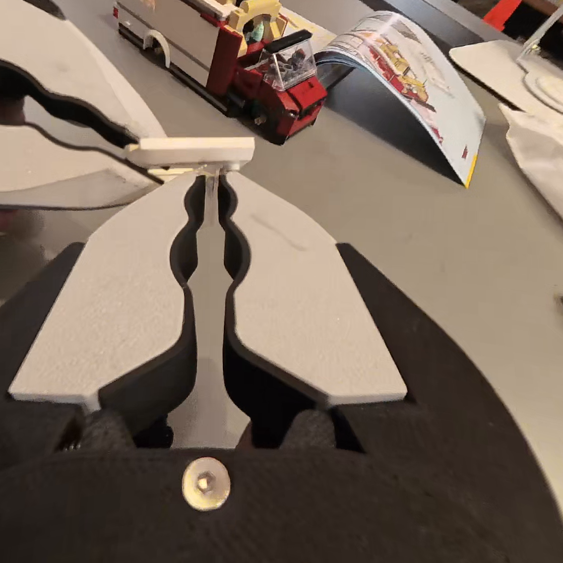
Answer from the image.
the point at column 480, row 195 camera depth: 338 millimeters
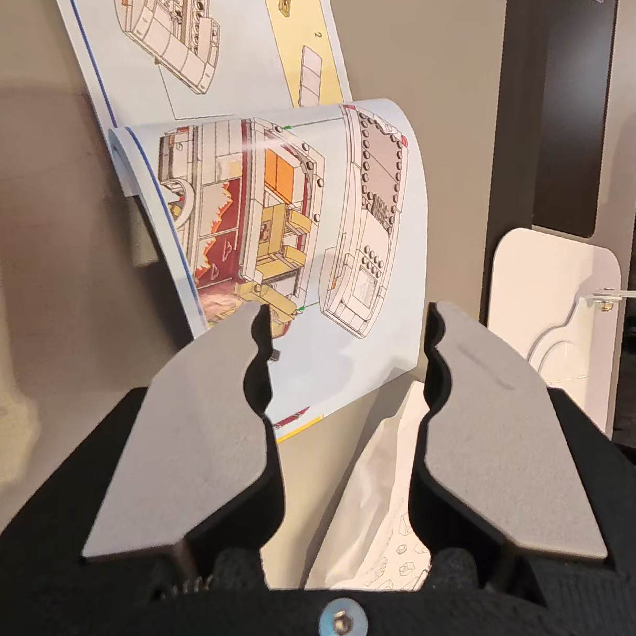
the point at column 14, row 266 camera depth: 182 millimeters
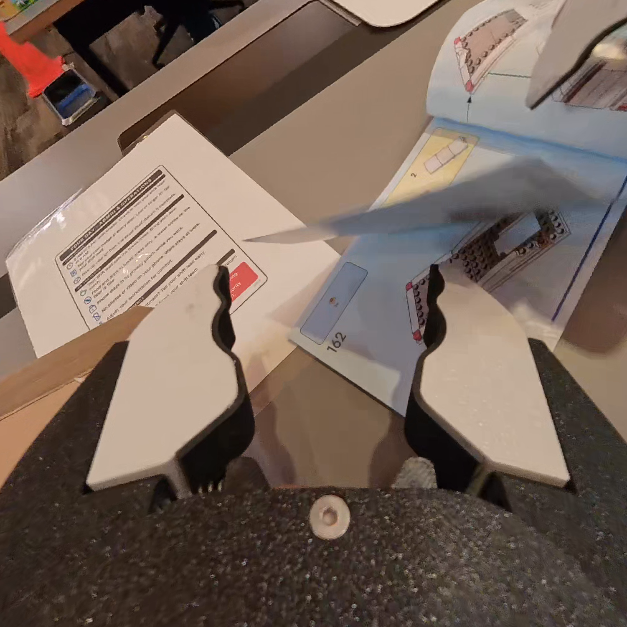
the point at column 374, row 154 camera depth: 238 millimeters
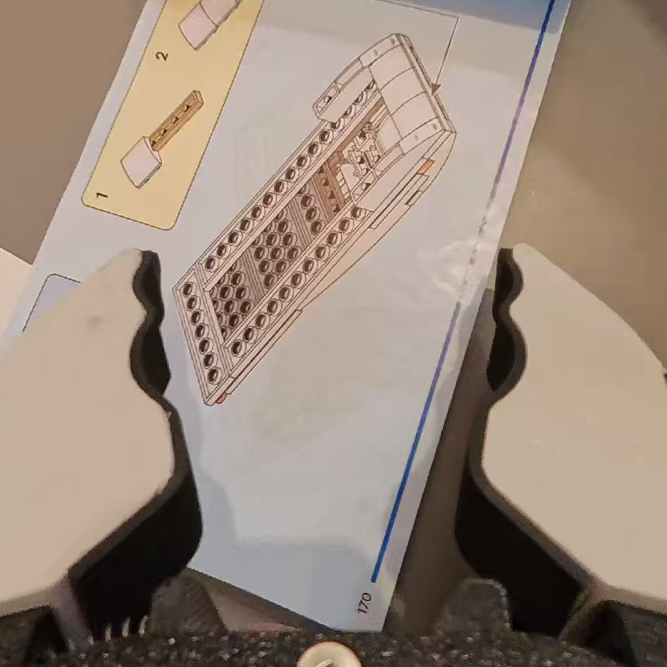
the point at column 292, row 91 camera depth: 169 millimeters
